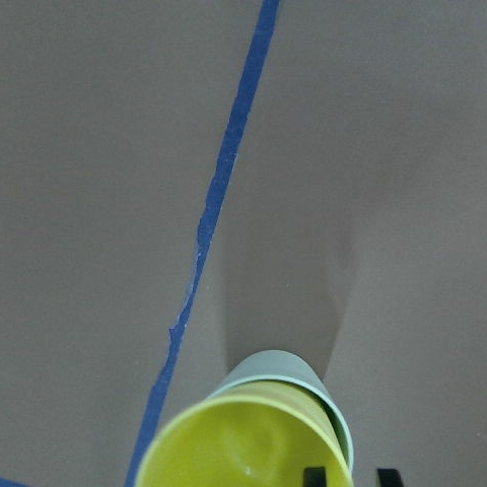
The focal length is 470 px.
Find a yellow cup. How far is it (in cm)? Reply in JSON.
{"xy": [254, 435], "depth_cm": 23.1}
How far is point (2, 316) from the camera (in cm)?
28.7
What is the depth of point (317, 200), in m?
0.27
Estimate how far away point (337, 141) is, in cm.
26.4
